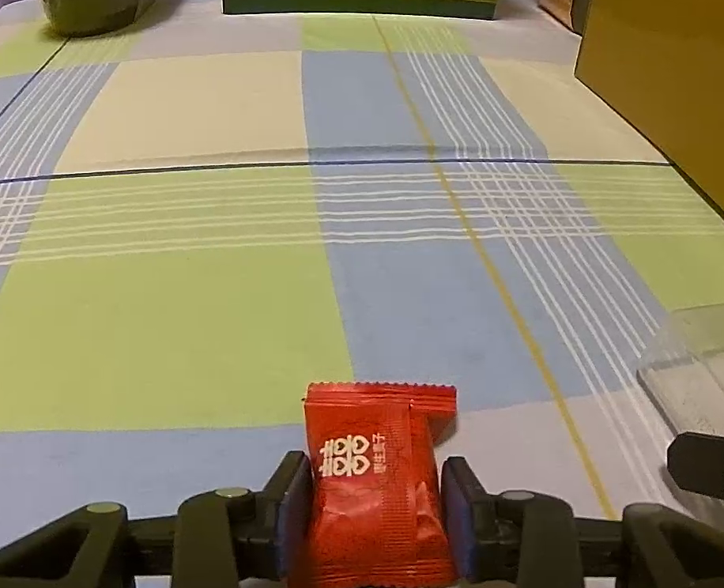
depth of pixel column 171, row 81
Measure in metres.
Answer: 0.384 m
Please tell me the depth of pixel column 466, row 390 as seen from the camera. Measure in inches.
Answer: 7.9 in
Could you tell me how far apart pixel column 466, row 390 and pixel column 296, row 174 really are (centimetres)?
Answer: 15.4 cm
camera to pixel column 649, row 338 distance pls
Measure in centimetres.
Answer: 22.7 cm
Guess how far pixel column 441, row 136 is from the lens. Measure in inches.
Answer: 13.6 in
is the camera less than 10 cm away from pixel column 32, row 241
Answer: no
